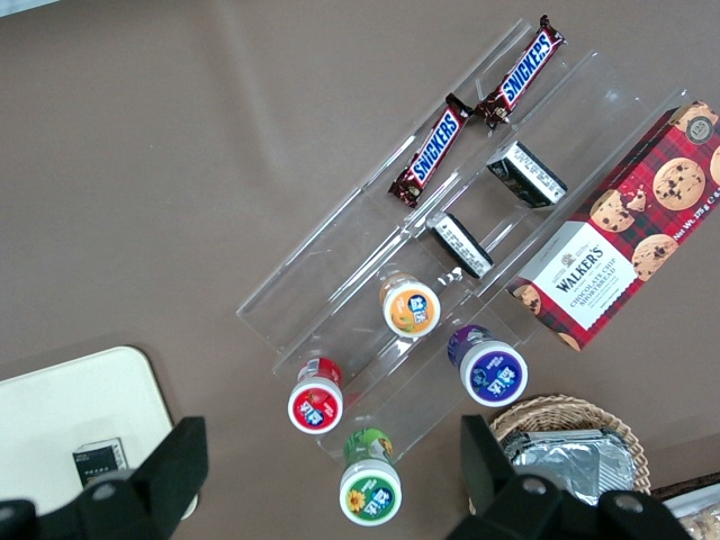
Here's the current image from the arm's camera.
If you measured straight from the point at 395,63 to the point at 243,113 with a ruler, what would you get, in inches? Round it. ~8in.
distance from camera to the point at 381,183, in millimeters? ~555mm.
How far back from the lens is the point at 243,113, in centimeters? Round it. ~55cm.
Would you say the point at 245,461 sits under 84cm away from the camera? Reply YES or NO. YES.
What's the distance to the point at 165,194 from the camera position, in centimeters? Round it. ~55cm.
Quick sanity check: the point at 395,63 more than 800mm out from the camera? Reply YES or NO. NO.
